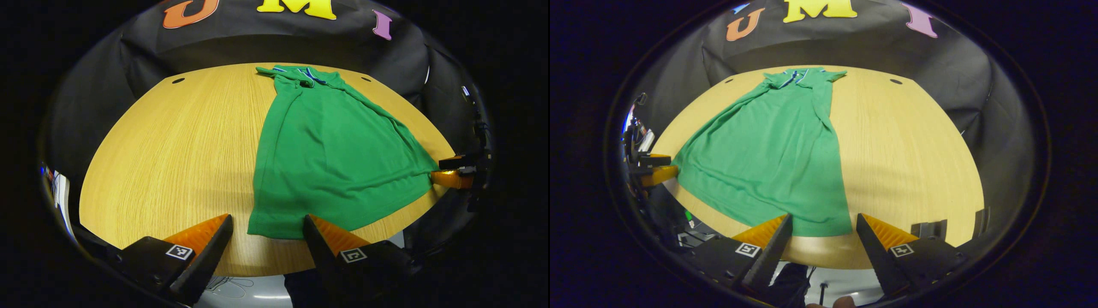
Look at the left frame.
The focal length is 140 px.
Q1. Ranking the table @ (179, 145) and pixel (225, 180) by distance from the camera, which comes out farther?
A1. the table @ (179, 145)

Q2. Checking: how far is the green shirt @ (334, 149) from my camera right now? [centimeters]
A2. ~18.8cm

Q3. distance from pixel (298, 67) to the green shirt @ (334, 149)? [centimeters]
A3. ~44.0cm

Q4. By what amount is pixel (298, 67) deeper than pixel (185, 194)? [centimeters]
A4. ~27.9cm

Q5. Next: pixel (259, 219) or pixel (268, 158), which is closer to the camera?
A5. pixel (259, 219)

